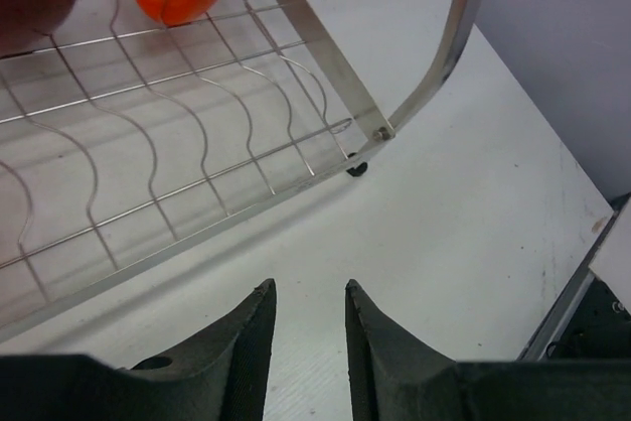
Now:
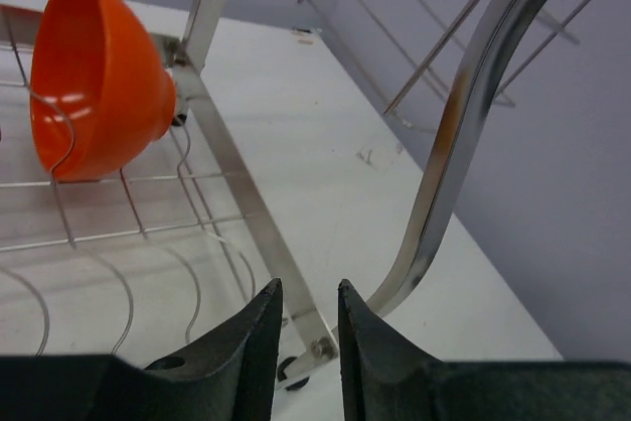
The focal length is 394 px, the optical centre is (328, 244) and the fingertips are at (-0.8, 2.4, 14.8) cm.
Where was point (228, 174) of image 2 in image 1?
[284, 5]
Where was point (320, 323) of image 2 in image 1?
[380, 118]
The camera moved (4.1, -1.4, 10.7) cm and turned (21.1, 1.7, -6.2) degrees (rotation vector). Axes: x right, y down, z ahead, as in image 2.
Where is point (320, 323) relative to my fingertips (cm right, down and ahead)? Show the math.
Match in image 1: (380, 118)
Lens distortion: small
Without the rotation = (380, 118) rotated by (-21.1, -1.7, 6.2) degrees = (371, 272)
Parallax in x = 371 - 320 = 51 px
Pixels from centre = 371 - 328 = 43 px
Depth = (focal length * move right - pixels from centre * move ahead) / parallax = (394 * 4.1 - 43 * 10.7) / 51 = (1615.4 - 460.1) / 51 = 1155.3 / 51 = 22.7 cm
Right of the camera = (x - centre x) * depth / focal length = (320 - 328) * 22.7 / 394 = -0.5 cm
Down from the camera = (y - centre y) * depth / focal length = (323 - 244) * 22.7 / 394 = 4.6 cm
From the fingertips = (right, down, depth) - fingertips = (-0.5, 4.6, 22.7) - (-0.8, 2.4, 14.8) = (0.3, 2.2, 7.9) cm
Is that point where the fingertips would close? no
